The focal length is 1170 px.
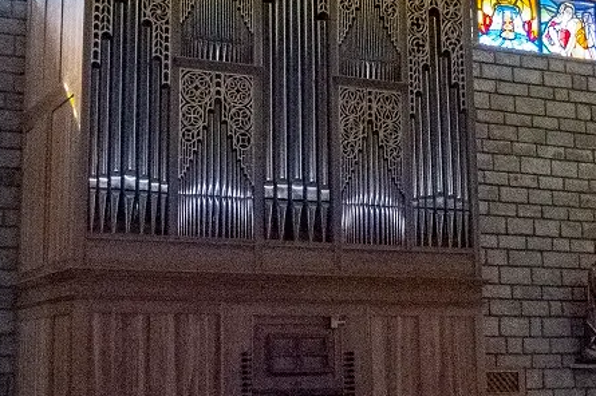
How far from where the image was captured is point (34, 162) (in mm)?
7167

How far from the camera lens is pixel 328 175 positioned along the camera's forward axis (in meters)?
7.02

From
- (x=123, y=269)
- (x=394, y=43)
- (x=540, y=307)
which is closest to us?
(x=123, y=269)

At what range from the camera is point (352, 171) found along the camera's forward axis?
7114 mm

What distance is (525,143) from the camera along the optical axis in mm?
9518

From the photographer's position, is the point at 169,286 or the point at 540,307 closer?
the point at 169,286

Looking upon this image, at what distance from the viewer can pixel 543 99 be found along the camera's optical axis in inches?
380

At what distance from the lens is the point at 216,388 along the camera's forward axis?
21.4ft

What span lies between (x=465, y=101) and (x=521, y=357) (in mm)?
2535

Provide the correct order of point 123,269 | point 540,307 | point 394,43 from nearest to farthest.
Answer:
1. point 123,269
2. point 394,43
3. point 540,307

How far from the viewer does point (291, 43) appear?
7042 mm

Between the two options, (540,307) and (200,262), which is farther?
(540,307)

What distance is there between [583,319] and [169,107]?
14.6 feet

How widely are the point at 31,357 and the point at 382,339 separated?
208 centimetres

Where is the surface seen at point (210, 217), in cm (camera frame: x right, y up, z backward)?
(-49, -11, -660)

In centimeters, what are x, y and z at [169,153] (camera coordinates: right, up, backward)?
(-72, 25, -655)

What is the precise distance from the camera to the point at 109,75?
6.44 m

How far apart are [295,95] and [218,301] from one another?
133 centimetres

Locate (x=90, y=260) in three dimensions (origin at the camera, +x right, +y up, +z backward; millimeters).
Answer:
(-1106, -330, -6224)

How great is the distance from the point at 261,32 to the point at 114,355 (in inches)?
82.5

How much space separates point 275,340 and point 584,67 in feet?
14.9

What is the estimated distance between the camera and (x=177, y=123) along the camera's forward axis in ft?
21.6
